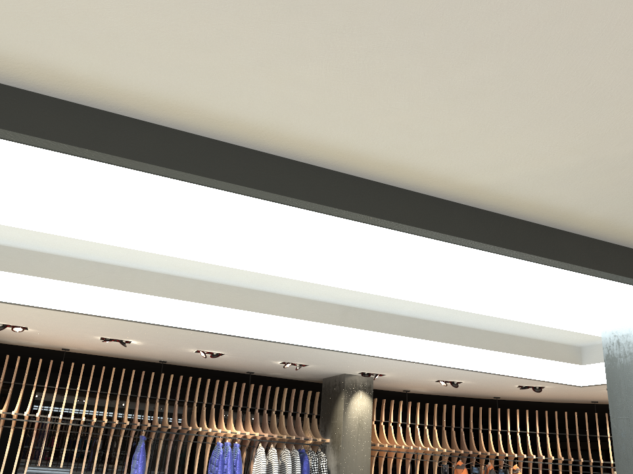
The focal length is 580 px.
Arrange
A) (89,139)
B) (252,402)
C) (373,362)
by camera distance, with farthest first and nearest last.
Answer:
(252,402) > (373,362) > (89,139)

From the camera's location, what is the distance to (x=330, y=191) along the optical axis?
3422 mm

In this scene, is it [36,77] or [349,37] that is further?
[36,77]

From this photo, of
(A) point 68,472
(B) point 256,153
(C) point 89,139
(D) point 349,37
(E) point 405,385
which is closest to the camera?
(D) point 349,37

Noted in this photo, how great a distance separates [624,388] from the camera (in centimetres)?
527

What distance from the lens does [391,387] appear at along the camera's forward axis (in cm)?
1298

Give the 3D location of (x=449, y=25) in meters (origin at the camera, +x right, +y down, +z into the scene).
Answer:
(0.52, -0.83, 2.26)

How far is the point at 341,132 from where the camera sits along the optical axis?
3.07 metres

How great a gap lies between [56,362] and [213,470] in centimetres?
579

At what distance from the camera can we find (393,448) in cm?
1250

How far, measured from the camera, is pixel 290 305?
6.21 meters

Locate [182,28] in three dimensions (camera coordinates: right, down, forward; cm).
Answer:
(-55, -86, 239)

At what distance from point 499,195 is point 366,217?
2.84 feet

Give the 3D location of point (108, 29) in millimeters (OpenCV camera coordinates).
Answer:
(-869, -871, 2434)

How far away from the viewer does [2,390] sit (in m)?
16.2

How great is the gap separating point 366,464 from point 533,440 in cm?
1551

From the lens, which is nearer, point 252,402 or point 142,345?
point 142,345

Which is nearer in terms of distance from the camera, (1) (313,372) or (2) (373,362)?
(2) (373,362)

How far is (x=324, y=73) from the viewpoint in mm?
2603

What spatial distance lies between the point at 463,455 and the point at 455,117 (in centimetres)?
1151

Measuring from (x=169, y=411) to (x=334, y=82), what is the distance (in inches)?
663

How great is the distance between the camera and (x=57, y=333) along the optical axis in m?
9.53

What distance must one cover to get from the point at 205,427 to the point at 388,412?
10351mm
